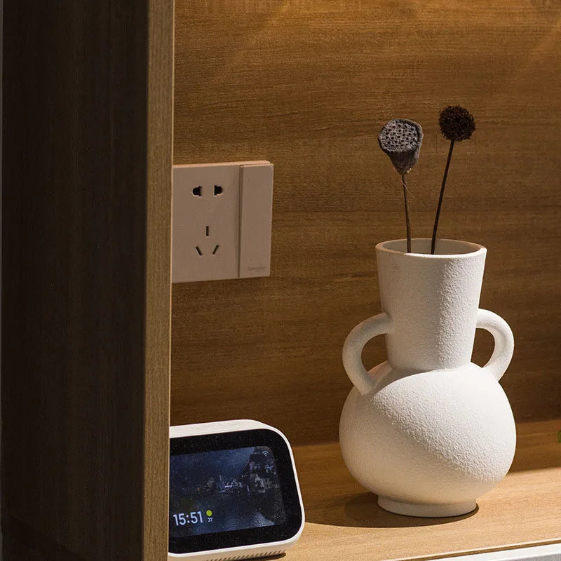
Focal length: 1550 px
> What's the depth to the dried lotus seed pod at <401, 142> (centimetres)? Digits only.
103.8
> How far off is the beige wall plate at <221, 220> from the vase foot base at <426, 508> (centimetres)? Digits only.
26.5
> Report the depth value at the white ceramic vase at <428, 386>. [centimetres] Digits only.
103.7
> closest to cam between the thin plant stem at <442, 198> and point <81, 245>?
point <81, 245>
> Distance of the beige wall plate at <221, 220> from the lens (centimetres)? Digits only.
115.5
> does point <116, 102> sit closer to the lens than point <352, 227> does
True or false?
true
> What's the z-distance of the vase foot base at <426, 508> from the camera (centimetres)? Digits only.
105.9
> How far is point <183, 239> from where the picture was taken (centimetres)? Digits only.
114.6
